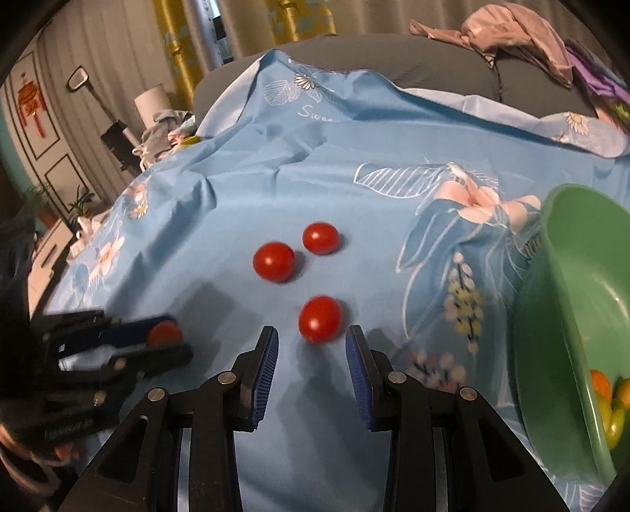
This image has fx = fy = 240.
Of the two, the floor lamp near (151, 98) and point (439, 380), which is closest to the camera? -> point (439, 380)
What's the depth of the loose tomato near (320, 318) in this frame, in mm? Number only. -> 136
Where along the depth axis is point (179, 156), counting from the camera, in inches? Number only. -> 18.1
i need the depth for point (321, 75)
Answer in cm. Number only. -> 34.0
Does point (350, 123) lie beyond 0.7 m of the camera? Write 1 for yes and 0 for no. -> 0
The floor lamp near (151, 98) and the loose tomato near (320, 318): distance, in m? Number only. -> 1.227
